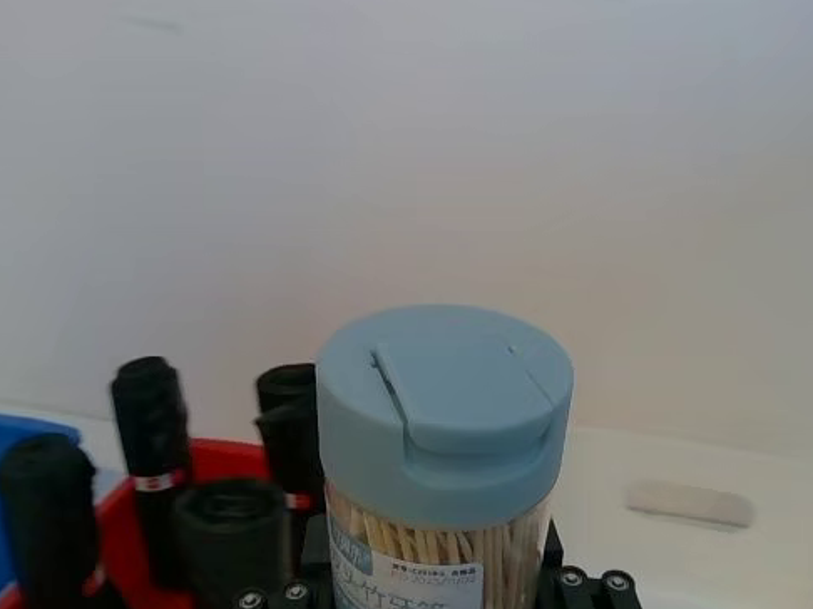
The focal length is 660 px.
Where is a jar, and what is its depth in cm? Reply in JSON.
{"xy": [440, 397], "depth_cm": 10.4}
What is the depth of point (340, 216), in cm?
49.3
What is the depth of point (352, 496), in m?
0.111
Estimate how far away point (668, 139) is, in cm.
41.6
